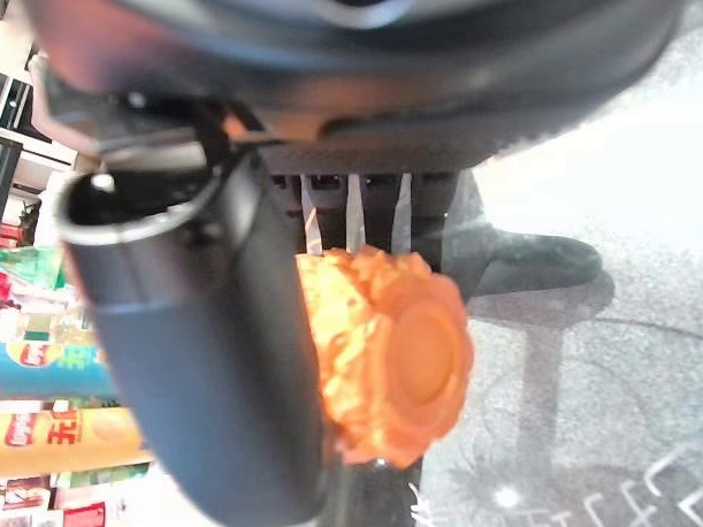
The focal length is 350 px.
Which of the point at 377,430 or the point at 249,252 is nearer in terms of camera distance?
the point at 249,252

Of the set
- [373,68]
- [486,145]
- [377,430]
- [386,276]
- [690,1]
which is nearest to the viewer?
[373,68]

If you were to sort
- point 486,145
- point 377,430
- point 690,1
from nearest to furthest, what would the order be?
point 486,145 < point 377,430 < point 690,1

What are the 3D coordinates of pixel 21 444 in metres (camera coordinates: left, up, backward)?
(0.284, -0.156, -0.287)

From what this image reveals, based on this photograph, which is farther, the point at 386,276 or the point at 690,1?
the point at 690,1

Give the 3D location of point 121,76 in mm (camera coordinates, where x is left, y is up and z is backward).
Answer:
(30, 24, -45)

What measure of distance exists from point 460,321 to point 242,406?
0.260 feet

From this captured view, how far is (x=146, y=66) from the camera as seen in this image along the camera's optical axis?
0.144 feet

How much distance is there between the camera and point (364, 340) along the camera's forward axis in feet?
0.303

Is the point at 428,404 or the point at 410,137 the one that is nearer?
the point at 410,137

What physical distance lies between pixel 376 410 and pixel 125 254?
0.230ft

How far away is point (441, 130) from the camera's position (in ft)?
0.204

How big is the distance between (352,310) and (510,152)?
156 millimetres

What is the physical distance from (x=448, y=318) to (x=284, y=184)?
71mm

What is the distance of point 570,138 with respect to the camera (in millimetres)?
178

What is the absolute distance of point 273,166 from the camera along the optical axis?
0.075 metres

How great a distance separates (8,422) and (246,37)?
0.413 m

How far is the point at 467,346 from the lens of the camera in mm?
116

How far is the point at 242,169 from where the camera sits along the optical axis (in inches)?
2.10

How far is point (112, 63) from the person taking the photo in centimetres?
4.4

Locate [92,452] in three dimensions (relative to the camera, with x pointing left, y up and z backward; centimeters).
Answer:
(24.6, -17.9, -32.1)

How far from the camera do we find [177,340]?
5.1 centimetres

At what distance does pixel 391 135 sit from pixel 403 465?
8.6cm
